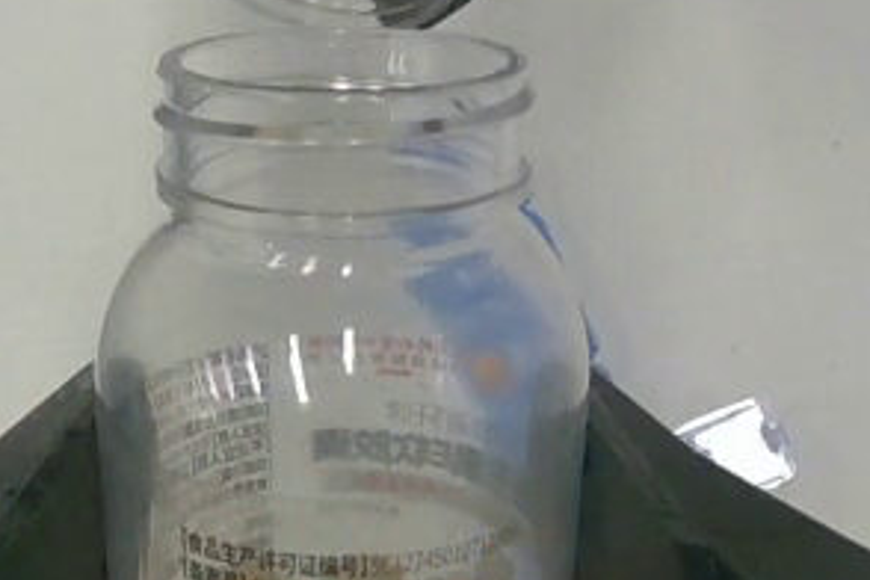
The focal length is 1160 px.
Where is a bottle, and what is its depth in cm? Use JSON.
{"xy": [341, 365], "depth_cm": 10.3}
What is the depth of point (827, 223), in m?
0.426
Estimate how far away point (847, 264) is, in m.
0.420
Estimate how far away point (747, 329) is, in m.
0.405
